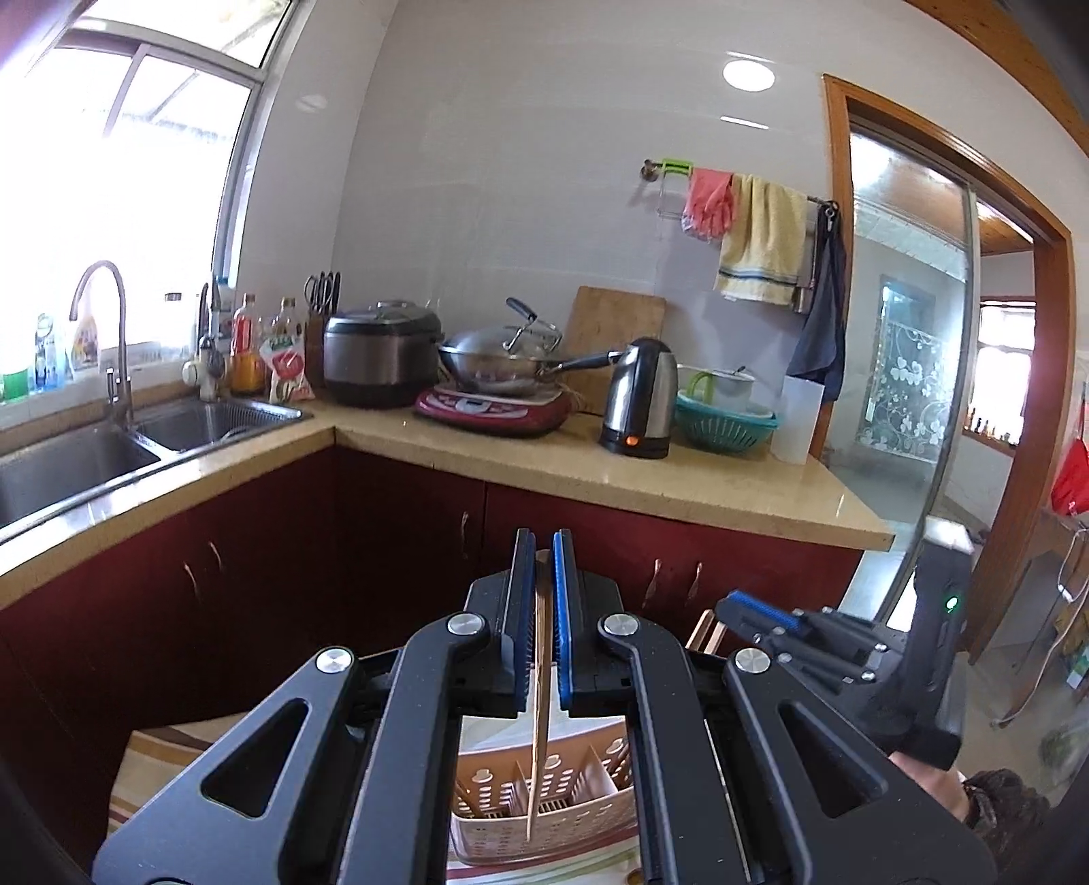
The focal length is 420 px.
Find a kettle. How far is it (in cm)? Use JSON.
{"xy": [637, 425], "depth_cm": 79.1}
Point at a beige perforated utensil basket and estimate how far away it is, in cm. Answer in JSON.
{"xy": [587, 797], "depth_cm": 25.8}
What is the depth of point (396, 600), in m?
0.866
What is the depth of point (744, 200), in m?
0.888
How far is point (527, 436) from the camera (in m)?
0.857
